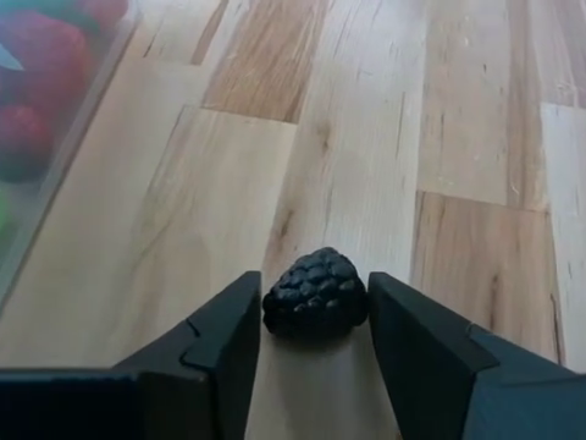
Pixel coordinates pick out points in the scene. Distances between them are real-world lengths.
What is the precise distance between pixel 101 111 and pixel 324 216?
91 mm

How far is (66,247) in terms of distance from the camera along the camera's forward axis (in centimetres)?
11.9

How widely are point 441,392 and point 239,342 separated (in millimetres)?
37

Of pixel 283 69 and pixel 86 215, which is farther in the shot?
pixel 283 69

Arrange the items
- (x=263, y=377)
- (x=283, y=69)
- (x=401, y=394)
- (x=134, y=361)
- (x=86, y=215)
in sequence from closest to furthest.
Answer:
(x=134, y=361)
(x=401, y=394)
(x=263, y=377)
(x=86, y=215)
(x=283, y=69)

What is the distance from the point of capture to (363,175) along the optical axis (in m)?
0.135

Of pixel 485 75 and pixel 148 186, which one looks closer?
pixel 148 186

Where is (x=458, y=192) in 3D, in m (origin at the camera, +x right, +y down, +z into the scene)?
(0.055, -0.009, 0.133)

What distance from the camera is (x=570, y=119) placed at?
0.487ft

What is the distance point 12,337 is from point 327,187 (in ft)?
0.335

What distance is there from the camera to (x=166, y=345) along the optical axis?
63 mm

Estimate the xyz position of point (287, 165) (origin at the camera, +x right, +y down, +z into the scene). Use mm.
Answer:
(-2, -19, 135)

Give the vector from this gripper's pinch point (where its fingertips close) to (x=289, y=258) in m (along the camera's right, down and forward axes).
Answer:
(-0.009, -0.009, 0.010)

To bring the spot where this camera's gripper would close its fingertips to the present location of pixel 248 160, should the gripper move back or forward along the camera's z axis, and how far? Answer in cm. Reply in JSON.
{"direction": "forward", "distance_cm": 2.6}

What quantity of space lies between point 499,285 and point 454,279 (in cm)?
1.3

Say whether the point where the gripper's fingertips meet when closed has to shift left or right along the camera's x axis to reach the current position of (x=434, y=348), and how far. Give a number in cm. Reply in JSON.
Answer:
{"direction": "right", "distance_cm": 1.7}

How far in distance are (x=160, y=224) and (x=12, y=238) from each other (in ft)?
0.148

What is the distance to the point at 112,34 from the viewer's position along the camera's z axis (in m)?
0.161

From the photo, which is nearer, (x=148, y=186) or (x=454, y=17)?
(x=148, y=186)

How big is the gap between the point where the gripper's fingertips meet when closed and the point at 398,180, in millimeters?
50

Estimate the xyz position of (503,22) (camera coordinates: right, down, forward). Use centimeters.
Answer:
(9.2, -8.6, 17.3)

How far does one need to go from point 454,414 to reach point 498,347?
13mm

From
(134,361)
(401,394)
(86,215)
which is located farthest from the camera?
(86,215)

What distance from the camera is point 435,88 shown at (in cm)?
15.4

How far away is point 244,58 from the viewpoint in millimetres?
158

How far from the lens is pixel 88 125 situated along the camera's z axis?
0.141 meters

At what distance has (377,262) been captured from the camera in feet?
0.395
